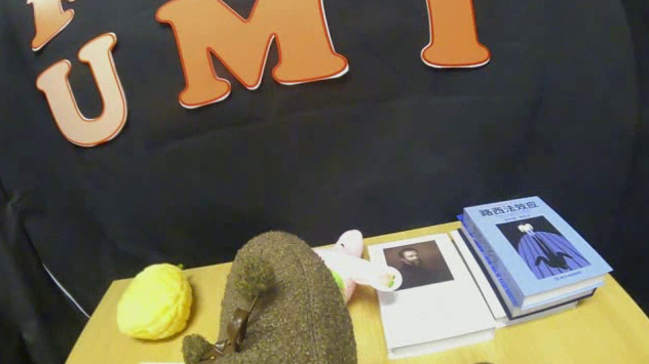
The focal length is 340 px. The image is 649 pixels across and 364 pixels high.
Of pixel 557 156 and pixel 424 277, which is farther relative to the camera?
pixel 557 156

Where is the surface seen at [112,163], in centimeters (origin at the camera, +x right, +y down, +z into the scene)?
(-52.9, -8.0, 73.0)

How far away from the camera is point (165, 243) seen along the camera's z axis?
0.831 meters

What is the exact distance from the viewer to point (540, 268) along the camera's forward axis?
38.7cm

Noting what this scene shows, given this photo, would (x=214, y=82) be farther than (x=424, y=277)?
Yes

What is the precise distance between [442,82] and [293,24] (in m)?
0.331

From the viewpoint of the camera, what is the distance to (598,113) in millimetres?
646

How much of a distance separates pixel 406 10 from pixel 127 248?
980mm

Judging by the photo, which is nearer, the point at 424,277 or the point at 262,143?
the point at 424,277

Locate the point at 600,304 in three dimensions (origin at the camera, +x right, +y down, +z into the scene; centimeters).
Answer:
(47.1, 20.8, 39.2)

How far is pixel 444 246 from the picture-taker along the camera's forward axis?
581 mm

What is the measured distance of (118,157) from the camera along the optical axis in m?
0.723

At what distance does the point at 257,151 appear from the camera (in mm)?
726

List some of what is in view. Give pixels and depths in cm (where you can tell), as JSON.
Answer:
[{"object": "yellow toy", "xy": [154, 300], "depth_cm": 48.7}, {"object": "brown felt shoe", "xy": [279, 323]}]

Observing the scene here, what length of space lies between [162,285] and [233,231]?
0.308m

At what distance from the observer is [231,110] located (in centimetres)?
68.5

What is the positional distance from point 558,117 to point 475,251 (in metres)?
0.467

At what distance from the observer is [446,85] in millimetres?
663
